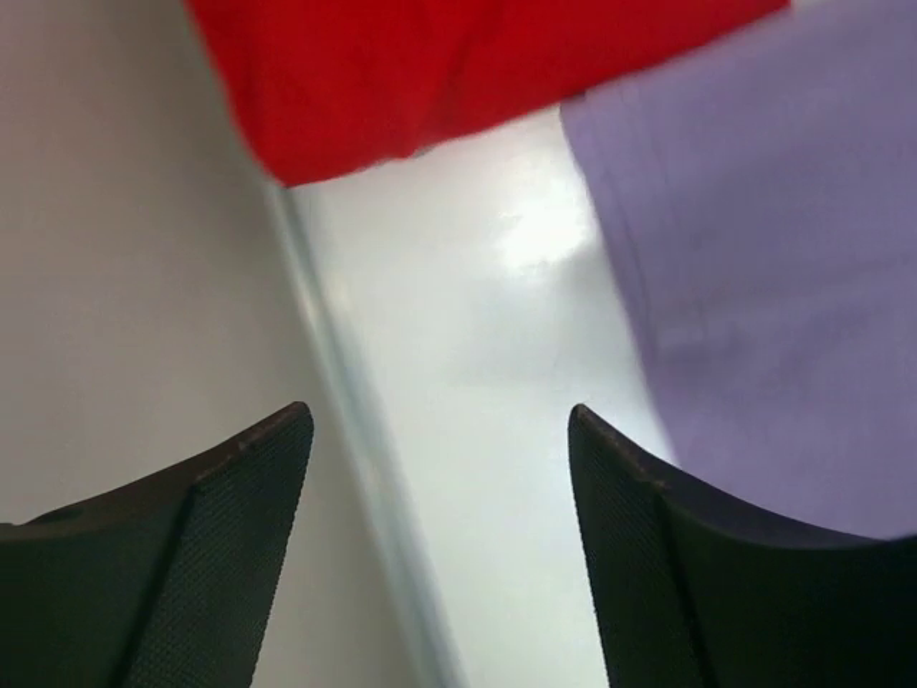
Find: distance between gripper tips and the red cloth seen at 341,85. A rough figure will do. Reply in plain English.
Distance from the fingertips to the red cloth seen at 341,85: 18 cm.
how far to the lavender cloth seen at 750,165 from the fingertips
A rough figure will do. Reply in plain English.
The gap from the gripper tips to the lavender cloth seen at 750,165 is around 17 cm.
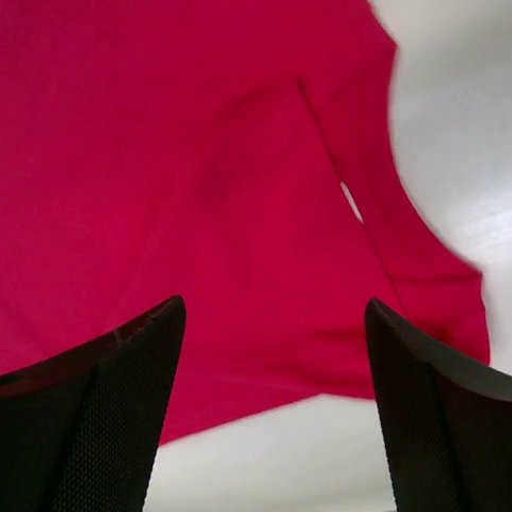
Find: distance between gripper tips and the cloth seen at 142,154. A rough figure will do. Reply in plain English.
Distance from the fingertips to the cloth: 15 cm.
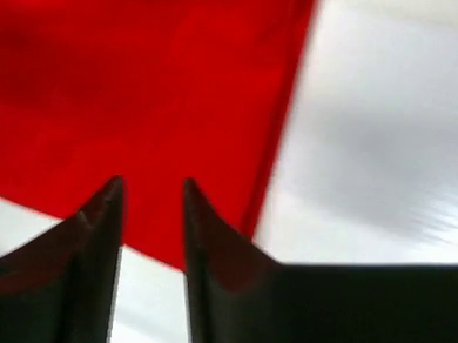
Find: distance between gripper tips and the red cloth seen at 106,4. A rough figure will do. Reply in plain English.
Distance from the fingertips to the red cloth: 14 cm.
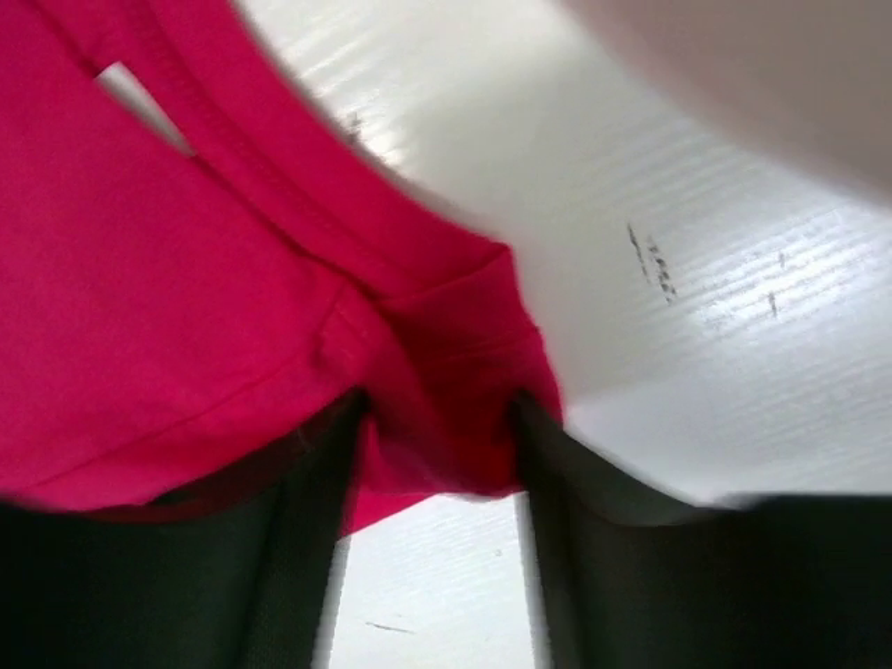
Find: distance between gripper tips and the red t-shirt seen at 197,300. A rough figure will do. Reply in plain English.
Distance from the fingertips to the red t-shirt: 7 cm.
